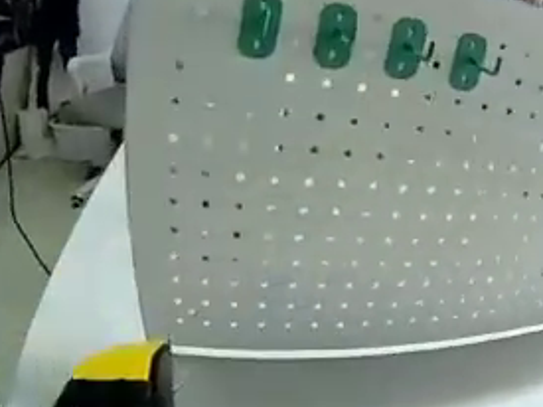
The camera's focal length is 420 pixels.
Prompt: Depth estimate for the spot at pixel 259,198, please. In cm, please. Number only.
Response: 32.2

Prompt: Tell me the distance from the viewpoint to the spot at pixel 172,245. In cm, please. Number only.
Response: 33.9

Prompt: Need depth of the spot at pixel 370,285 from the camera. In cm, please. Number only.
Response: 37.4

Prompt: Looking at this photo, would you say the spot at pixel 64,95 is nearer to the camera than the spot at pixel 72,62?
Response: No.

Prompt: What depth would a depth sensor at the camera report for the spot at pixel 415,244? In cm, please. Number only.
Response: 35.4

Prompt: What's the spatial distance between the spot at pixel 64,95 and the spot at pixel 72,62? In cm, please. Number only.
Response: 52.6

